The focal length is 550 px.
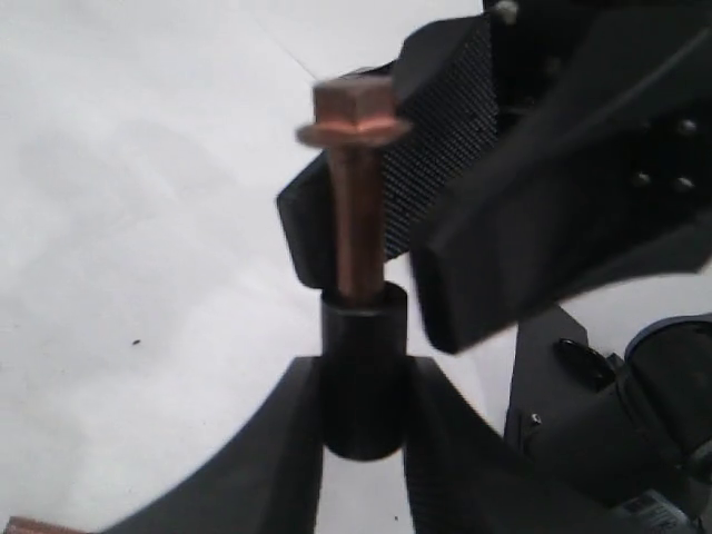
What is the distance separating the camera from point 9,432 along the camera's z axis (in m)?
0.221

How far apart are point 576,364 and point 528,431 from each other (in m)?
0.182

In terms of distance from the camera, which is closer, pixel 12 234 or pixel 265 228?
pixel 12 234

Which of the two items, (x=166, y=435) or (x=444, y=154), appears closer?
(x=444, y=154)

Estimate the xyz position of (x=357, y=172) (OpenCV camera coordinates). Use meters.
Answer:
(0.000, -0.011, 0.088)

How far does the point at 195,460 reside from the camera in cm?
25.9

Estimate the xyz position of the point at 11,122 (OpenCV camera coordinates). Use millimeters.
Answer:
(-211, -74, 339)

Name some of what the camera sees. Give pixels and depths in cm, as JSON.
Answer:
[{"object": "bolt", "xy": [358, 211], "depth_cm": 9.1}, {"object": "sleeve", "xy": [363, 333], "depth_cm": 9.7}]

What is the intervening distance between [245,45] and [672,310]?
1.926 ft

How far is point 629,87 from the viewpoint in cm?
10.0

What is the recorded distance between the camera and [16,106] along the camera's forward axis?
0.352 metres

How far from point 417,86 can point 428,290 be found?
0.180ft

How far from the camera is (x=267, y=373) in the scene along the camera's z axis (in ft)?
1.050

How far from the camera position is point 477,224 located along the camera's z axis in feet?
0.321

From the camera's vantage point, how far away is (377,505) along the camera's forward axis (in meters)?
0.303

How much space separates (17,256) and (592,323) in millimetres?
635

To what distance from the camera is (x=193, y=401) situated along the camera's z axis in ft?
0.916

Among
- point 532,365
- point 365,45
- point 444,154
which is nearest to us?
point 444,154
